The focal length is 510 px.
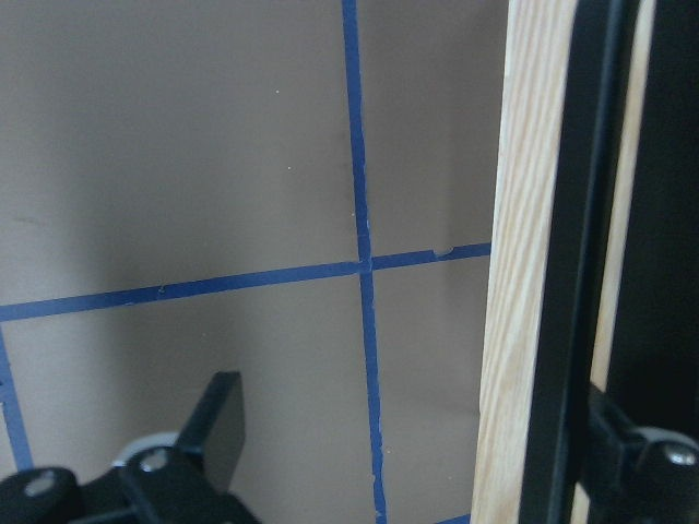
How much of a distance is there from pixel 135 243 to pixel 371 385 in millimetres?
194

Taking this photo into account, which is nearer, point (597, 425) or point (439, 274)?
point (597, 425)

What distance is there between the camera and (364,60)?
0.334 metres

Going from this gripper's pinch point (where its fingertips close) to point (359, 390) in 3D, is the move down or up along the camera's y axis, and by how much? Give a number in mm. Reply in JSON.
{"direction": "down", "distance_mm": 59}

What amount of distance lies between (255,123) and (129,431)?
22.0 centimetres

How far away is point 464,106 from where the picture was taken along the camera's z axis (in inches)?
14.15

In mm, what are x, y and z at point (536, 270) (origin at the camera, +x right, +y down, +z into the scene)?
(52, 3, 148)

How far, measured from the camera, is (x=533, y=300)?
150 mm

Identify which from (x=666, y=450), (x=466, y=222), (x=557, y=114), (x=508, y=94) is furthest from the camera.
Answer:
(x=466, y=222)

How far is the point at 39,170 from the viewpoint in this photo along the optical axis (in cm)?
29.6

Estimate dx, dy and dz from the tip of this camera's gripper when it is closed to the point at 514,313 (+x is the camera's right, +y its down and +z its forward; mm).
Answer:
(38, -22, 2)

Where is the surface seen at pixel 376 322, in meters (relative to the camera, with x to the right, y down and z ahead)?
(0.013, 0.046, 0.375)

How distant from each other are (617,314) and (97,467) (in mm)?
341

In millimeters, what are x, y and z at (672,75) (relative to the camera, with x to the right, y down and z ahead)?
(75, -44, 122)

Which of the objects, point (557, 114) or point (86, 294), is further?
point (86, 294)

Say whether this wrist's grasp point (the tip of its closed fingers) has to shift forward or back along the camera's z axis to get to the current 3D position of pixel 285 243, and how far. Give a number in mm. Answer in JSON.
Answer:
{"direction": "forward", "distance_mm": 186}

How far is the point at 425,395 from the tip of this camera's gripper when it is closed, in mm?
253

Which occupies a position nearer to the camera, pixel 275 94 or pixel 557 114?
pixel 557 114

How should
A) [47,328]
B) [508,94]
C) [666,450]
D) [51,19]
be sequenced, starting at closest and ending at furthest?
[666,450]
[508,94]
[51,19]
[47,328]

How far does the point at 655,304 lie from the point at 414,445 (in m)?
0.307

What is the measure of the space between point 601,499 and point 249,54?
0.974 feet

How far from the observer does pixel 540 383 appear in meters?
0.129

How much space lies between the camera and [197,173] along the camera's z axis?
320mm

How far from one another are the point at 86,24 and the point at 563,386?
12.17 inches

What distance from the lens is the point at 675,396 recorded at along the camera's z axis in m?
0.137

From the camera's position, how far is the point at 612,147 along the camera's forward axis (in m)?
0.111

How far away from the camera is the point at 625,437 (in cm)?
10.9
